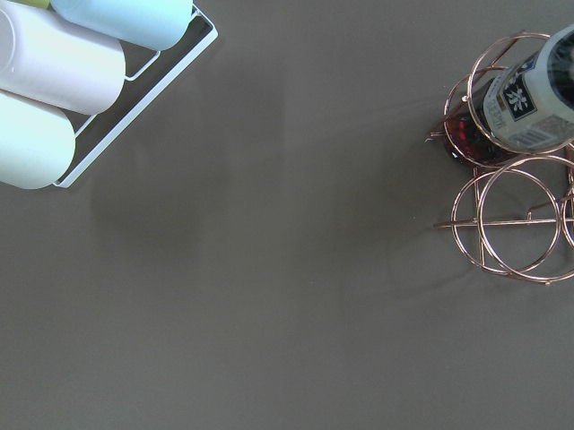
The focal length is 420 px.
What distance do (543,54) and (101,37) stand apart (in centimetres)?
30.3

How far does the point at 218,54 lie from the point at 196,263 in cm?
21.6

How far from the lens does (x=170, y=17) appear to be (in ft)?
1.065

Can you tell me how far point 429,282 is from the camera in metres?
0.402

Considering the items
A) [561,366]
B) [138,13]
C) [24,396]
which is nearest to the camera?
[138,13]

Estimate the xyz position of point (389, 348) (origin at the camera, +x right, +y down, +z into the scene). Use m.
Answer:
(0.098, 0.126, 0.401)

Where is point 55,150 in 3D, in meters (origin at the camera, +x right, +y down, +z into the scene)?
(-0.184, -0.053, 0.331)

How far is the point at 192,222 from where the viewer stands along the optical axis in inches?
16.63

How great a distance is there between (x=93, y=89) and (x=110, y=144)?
0.115 m

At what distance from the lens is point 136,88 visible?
1.414 feet

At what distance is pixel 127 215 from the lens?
428 mm

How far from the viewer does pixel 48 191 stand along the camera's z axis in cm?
43.6

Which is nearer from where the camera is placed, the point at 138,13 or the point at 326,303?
the point at 138,13

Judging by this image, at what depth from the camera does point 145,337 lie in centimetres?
42.0

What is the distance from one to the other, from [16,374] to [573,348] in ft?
1.807

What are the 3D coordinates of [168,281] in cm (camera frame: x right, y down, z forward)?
(-12.0, 6.5, 42.1)

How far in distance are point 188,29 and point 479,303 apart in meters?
0.396

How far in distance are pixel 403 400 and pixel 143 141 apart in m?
0.364

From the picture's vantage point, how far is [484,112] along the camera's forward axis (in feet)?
0.974

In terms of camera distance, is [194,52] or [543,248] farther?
[194,52]

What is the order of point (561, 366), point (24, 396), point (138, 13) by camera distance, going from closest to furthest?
point (138, 13) → point (561, 366) → point (24, 396)

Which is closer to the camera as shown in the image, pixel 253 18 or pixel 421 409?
pixel 421 409

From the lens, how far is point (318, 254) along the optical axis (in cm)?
41.1
